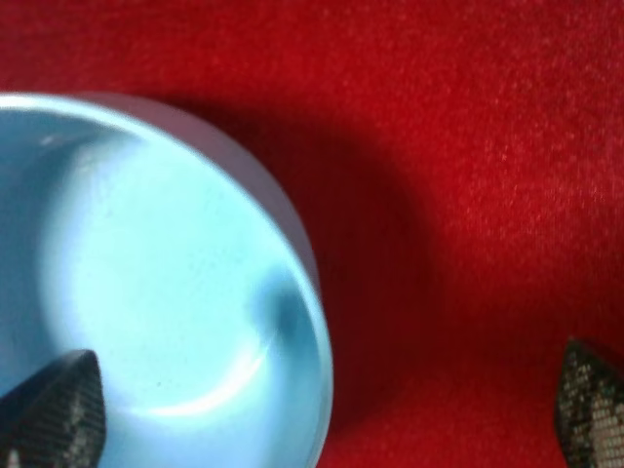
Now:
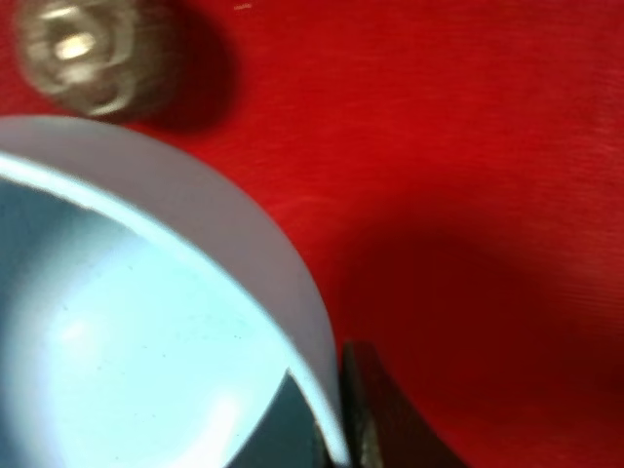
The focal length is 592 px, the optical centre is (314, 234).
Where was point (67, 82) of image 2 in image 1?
out of view
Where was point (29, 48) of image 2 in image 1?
out of view
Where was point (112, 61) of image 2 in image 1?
out of view
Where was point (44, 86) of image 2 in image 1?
out of view
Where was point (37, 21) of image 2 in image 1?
out of view
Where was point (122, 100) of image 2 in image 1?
out of view
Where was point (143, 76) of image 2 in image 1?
out of view
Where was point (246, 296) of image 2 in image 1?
moved
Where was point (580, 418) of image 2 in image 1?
out of view
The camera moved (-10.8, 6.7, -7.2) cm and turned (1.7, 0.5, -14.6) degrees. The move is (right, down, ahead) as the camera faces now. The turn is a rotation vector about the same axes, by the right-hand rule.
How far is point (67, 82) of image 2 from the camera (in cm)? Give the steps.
Same point in image 1: out of view, so can't triangulate
Depth ≈ 21.4 cm
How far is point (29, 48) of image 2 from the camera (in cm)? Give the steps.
Same point in image 1: out of view, so can't triangulate
Depth ≈ 21.3 cm
